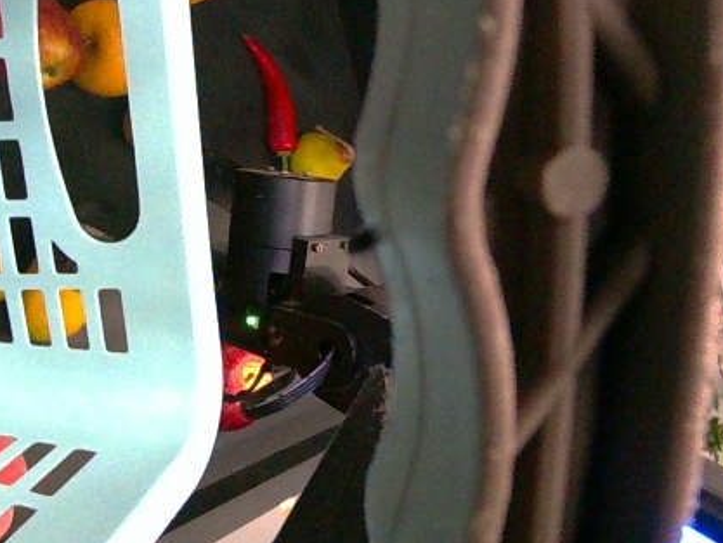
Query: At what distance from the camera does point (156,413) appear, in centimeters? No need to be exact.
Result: about 23 centimeters
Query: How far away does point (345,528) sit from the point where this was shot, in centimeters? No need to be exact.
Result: about 7 centimeters
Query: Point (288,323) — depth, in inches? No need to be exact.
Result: about 12 inches
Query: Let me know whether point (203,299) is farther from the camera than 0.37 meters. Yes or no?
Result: no
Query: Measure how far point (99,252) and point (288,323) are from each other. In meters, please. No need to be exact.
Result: about 0.11 meters
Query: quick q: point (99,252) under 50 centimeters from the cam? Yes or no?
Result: yes
